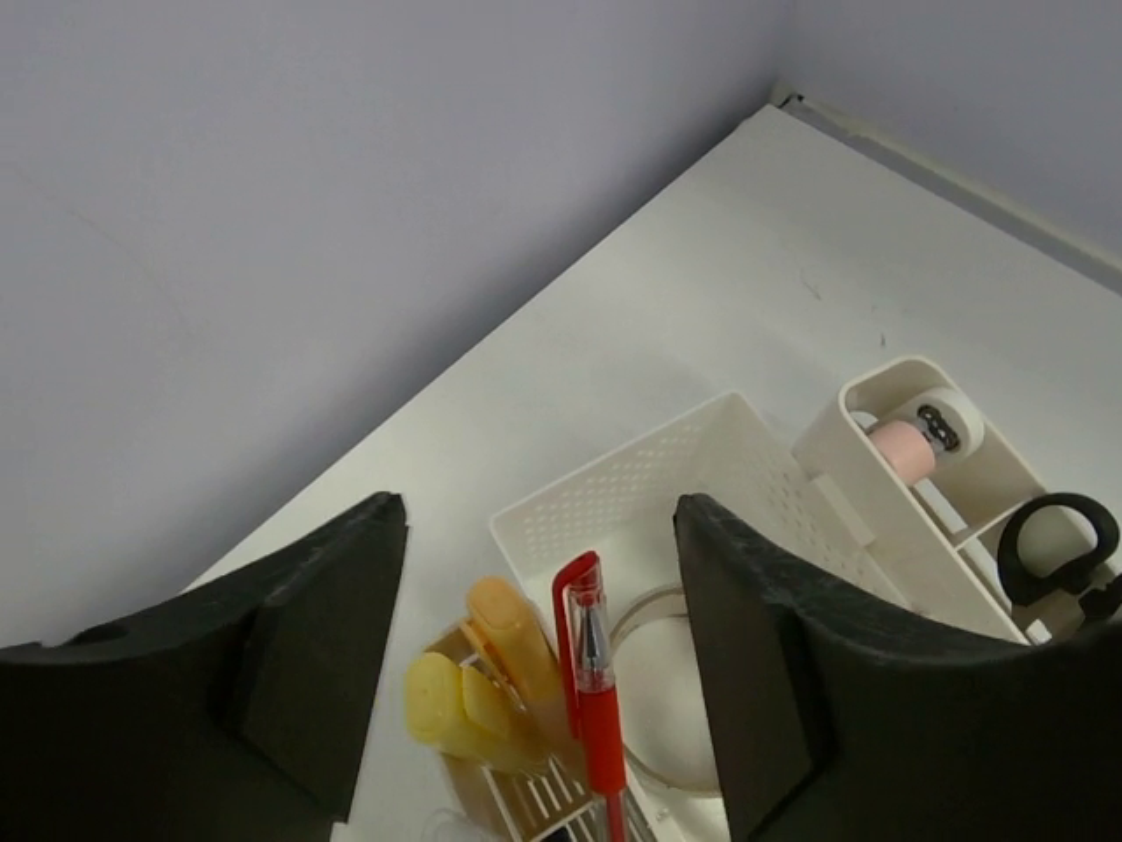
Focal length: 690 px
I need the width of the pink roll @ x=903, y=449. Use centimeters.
1.5 centimeters, roughly.

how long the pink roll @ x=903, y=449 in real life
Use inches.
I'd guess 0.9 inches.

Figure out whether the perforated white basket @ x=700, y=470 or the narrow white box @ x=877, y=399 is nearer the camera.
It's the narrow white box.

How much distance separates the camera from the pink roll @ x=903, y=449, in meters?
Close to 0.229 meters.

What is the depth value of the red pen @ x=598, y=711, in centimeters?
About 17.6 centimeters from the camera.

